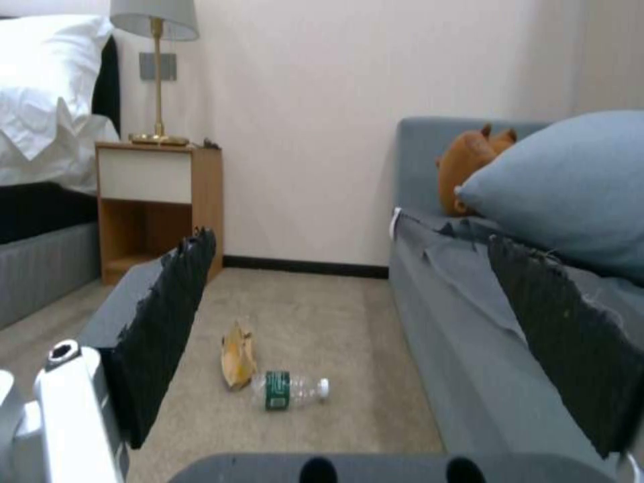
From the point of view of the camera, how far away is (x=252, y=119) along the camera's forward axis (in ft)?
5.127

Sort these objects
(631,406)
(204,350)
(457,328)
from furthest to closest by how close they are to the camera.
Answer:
(204,350) > (457,328) > (631,406)

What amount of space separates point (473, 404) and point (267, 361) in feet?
1.960

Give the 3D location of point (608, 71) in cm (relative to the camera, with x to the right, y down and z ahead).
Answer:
(113.4, -51.3, 128.4)

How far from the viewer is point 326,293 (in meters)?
1.408

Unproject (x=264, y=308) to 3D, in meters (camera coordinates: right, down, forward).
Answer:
(-0.216, 0.185, 1.235)

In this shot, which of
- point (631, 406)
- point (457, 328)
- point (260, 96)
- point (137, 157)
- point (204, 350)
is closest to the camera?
point (631, 406)

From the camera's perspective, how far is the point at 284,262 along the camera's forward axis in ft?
5.373

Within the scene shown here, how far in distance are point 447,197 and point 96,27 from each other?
1594mm

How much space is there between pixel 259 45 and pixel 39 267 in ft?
3.573

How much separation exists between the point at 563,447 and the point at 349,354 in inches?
28.44

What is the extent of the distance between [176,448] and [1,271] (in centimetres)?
77.8

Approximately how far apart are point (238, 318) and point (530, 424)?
960mm

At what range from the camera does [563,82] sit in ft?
4.768

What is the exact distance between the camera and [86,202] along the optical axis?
1327 millimetres

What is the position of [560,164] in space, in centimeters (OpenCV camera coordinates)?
(42.1, -10.6, 57.1)

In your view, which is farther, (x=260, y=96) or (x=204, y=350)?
(x=260, y=96)

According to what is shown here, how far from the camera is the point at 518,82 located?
146.6 centimetres

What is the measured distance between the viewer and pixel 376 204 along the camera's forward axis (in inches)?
62.14

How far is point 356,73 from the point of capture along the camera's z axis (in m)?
1.506

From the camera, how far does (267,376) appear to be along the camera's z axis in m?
0.750
